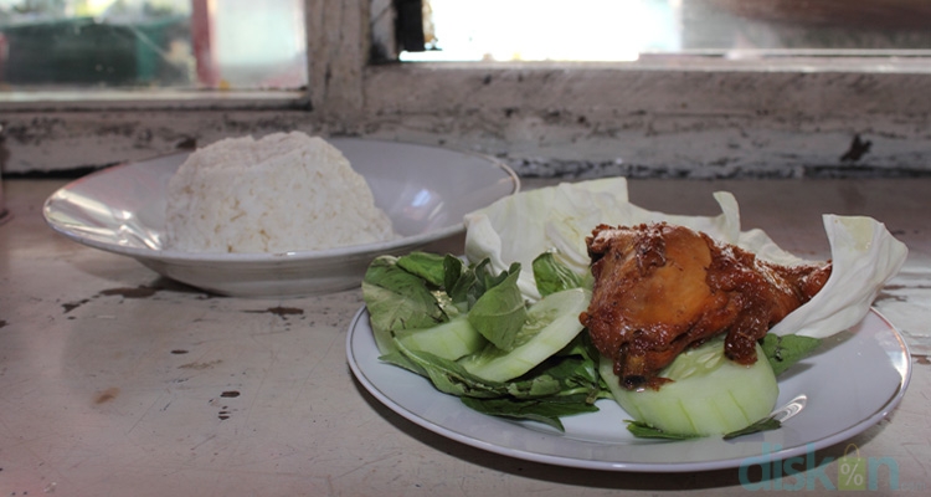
**Report the depth value at the fried chicken piece.**
Estimated at 50.0 centimeters.

**Report the depth value at the sliced cucumber at (701, 393).**
Estimated at 49.4 centimeters.

**Report the depth value at the white ceramic plate at (605, 434).**
Estimated at 51.0 centimeters.

**Report the depth value at the point at (689, 312).**
Estimated at 49.9 centimeters.

**Report the depth value at the point at (565, 195).**
Estimated at 63.6 centimeters.

**Report the depth value at the point at (467, 341).**
Estimated at 53.0 centimeters.

